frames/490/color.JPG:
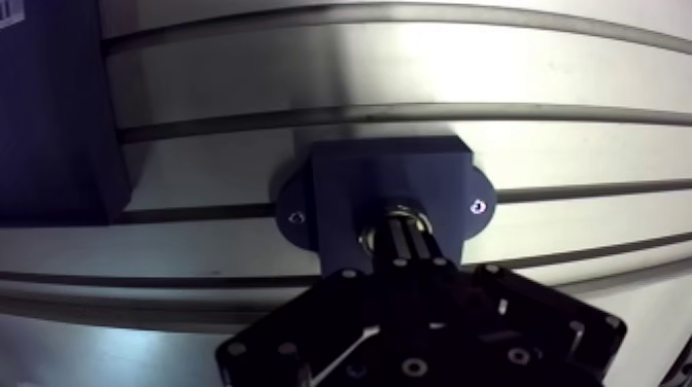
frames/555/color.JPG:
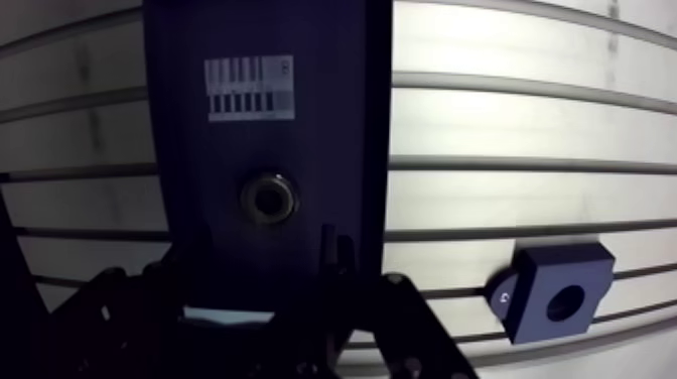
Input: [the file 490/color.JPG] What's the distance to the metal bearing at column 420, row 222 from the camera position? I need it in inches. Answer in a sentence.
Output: The photo places the metal bearing at column 420, row 222 at a depth of 6.9 in.
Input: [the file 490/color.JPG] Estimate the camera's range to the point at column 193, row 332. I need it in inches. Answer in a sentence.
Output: Measured from the camera, the point at column 193, row 332 is 9.5 in away.
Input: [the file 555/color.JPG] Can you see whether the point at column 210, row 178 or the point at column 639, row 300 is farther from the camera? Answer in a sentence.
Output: Of the point at column 210, row 178 and the point at column 639, row 300, the more remote from the camera is the point at column 639, row 300.
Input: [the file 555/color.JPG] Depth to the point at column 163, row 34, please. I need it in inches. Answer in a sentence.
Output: Seen from the camera, the point at column 163, row 34 lies at a depth of 7.4 in.
